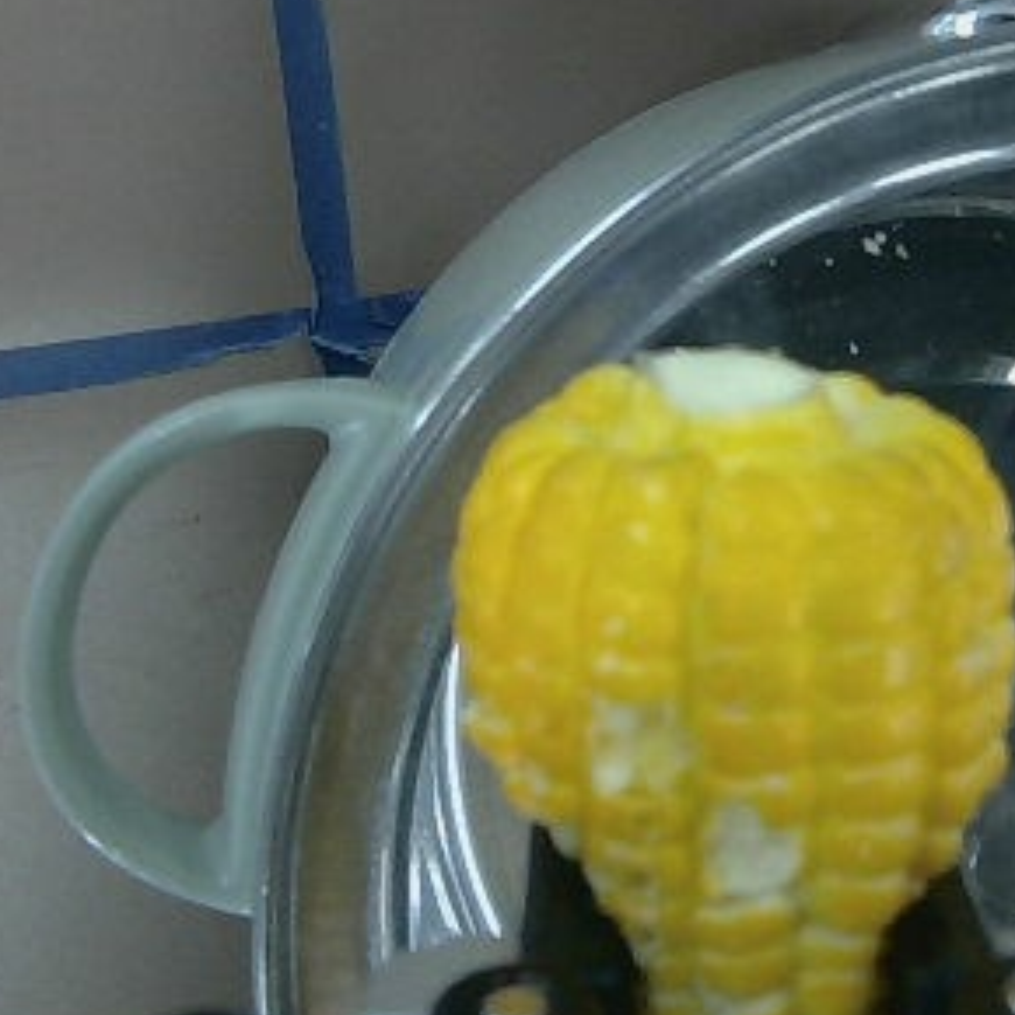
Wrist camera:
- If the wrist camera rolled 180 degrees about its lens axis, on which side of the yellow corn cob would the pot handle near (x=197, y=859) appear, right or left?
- right
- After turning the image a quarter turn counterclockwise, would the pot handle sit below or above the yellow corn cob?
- below
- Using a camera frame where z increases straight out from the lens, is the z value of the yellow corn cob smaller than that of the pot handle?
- yes
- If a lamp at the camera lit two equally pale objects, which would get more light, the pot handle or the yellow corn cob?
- the yellow corn cob
